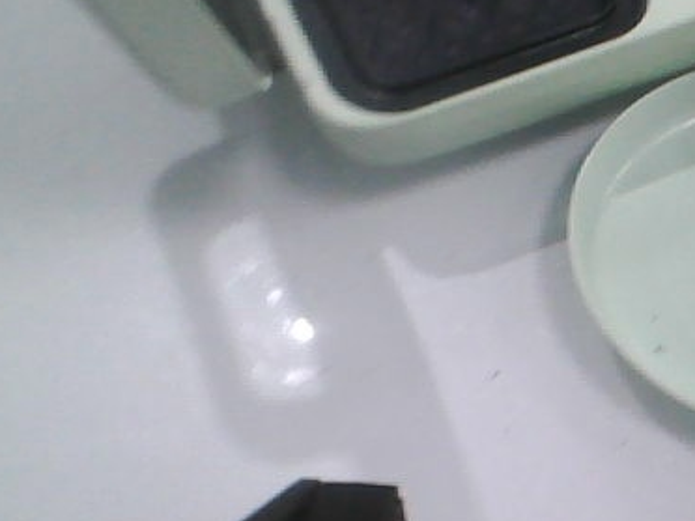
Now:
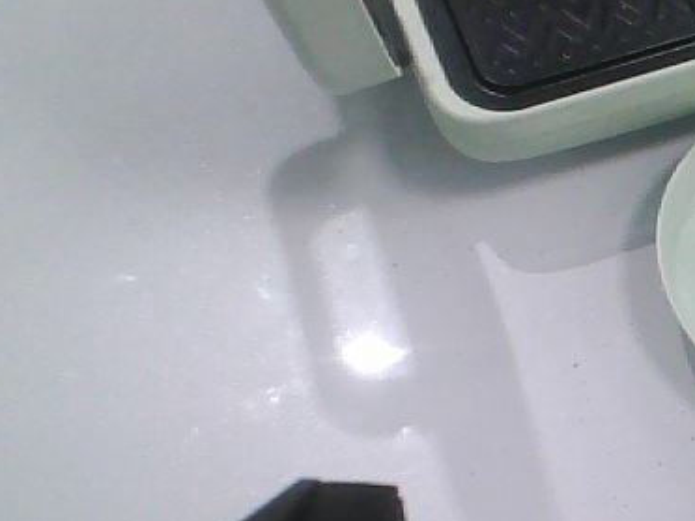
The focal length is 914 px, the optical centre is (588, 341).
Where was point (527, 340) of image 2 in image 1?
[441, 354]
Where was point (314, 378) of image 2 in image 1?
[212, 411]
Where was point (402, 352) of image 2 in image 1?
[311, 370]
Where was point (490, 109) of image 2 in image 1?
[376, 110]
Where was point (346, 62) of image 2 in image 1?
[209, 72]
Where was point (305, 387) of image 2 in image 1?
[202, 422]
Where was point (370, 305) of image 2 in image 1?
[269, 327]
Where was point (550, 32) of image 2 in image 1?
[440, 21]
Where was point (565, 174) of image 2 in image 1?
[470, 171]
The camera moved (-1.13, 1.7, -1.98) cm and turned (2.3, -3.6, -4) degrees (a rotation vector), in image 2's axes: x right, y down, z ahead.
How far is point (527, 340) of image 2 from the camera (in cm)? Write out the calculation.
In image 1: (441, 354)
Lens distortion: small
Without the rotation = (441, 354) rotated by (-2.3, 3.6, 4) degrees = (497, 382)
Disparity in y = 382 - 340 = 42 px
Pixels from centre = 382 - 341 = 41 px
Depth = (focal length × move down - pixels from centre × move ahead) / disparity = (914 × 1.7 - 41 × (-1.98)) / 42 = (1553.8 - (-81.18)) / 42 = 1634.98 / 42 = 38.9 cm
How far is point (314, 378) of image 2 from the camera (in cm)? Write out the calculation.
In image 1: (212, 411)
Lens distortion: small
Without the rotation = (212, 411) rotated by (-2.3, 3.6, 4) degrees = (271, 422)
Disparity in y = 422 - 378 = 44 px
Pixels from centre = 422 - 341 = 81 px
Depth = (focal length × move down - pixels from centre × move ahead) / disparity = (914 × 1.7 - 81 × (-1.98)) / 44 = (1553.8 - (-160.38)) / 44 = 1714.18 / 44 = 39.0 cm
